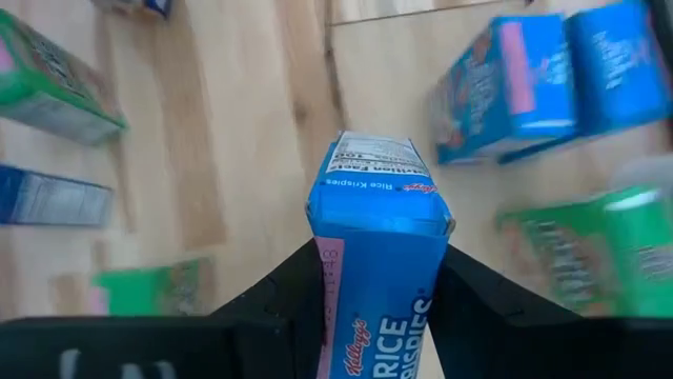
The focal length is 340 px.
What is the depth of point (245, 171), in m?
0.352
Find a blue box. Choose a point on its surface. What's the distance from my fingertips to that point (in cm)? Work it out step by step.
Where the fingertips would meet: at (371, 249), depth ≈ 10.9 cm
Blue box: at (376, 211), depth ≈ 8.7 cm
Forward = object depth − fingertip depth = 8.7 − 10.9 = -2.2 cm
Right of the fingertips ≈ -0.1 cm
Down from the fingertips ≈ -1.4 cm
Straight-line distance = √(forward² + right² + down²) = √((-2.2)² + (-0.1)² + (-1.4)²) = 2.6 cm
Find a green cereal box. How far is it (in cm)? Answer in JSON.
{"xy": [590, 246], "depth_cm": 20.4}
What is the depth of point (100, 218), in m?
0.334
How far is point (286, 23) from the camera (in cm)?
37.0
